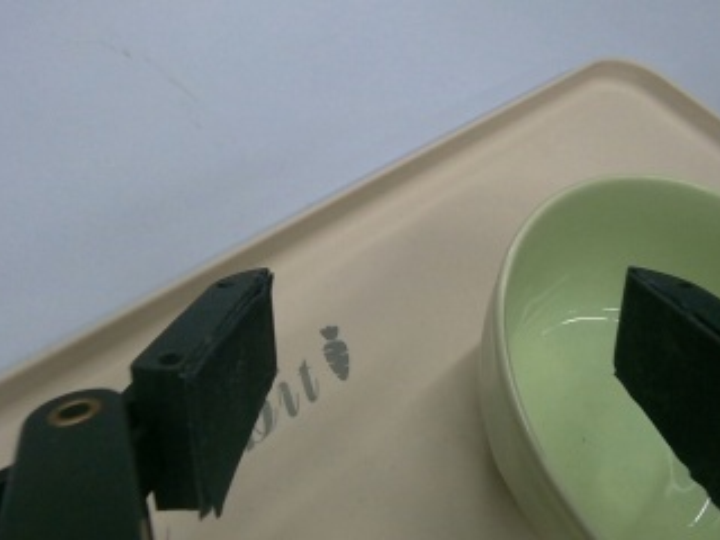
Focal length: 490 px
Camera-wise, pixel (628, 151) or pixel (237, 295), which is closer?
pixel (237, 295)
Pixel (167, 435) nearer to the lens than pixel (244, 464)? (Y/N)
Y
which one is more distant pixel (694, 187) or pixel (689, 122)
pixel (689, 122)
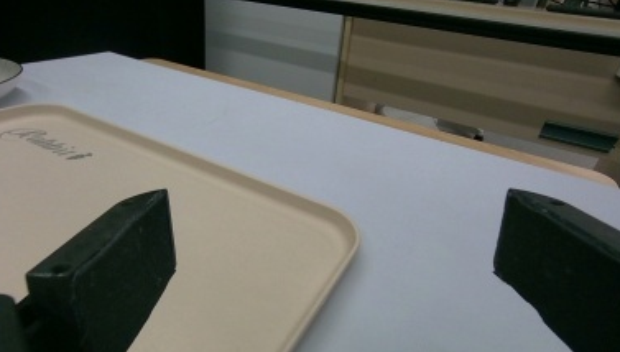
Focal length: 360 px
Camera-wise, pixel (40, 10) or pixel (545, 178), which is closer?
pixel (545, 178)
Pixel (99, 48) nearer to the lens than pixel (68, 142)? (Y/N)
N
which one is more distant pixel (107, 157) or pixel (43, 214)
pixel (107, 157)
